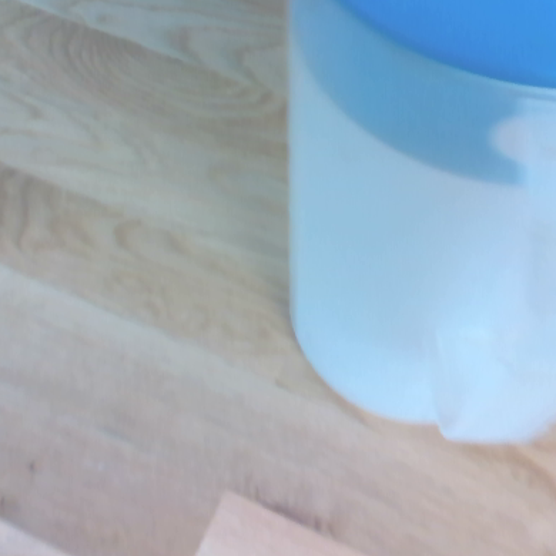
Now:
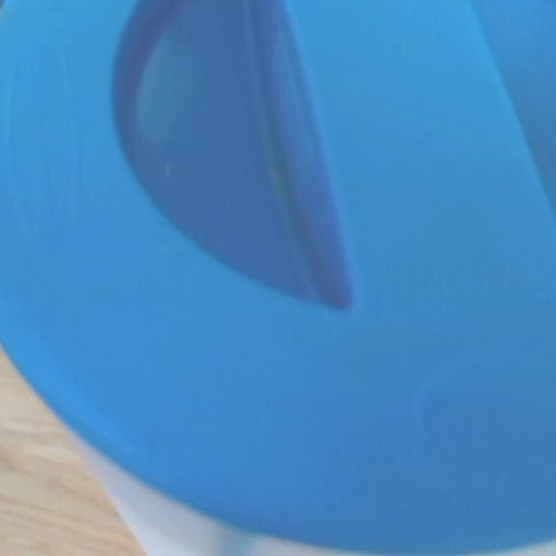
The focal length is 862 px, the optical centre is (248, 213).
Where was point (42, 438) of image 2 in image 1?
[204, 232]
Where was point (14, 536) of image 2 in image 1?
[181, 298]
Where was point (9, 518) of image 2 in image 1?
[177, 285]
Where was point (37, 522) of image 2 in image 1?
[198, 290]
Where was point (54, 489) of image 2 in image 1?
[212, 269]
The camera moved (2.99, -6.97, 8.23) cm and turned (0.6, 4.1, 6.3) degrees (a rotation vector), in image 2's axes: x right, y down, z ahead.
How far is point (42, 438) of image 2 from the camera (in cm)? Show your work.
Same point in image 1: (204, 232)
Lens distortion: small
Corrected for the turn = (204, 232) rotated by (-0.6, -4.1, -6.3) degrees = (145, 249)
Parallax in y = 249 − 438 = -189 px
Pixels from centre = 249 − 213 = 36 px
Depth = (focal length × move down − pixels from centre × move ahead) ÷ parallax = (862 × (-6.97) − 36 × 8.23) ÷ (-189) = (-6008.14 − 296.28) ÷ (-189) = -6304.42 ÷ (-189) = 33.4 cm
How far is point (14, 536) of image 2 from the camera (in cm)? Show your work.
Same point in image 1: (181, 298)
Lens distortion: small
Corrected for the turn = (181, 298) rotated by (-0.6, -4.1, -6.3) degrees = (129, 318)
Parallax in y = 318 − 536 = -218 px
Pixels from centre = 318 − 213 = 105 px
Depth = (focal length × move down − pixels from centre × move ahead) ÷ parallax = (862 × (-6.97) − 105 × 8.23) ÷ (-218) = (-6008.14 − 864.15) ÷ (-218) = -6872.29 ÷ (-218) = 31.5 cm
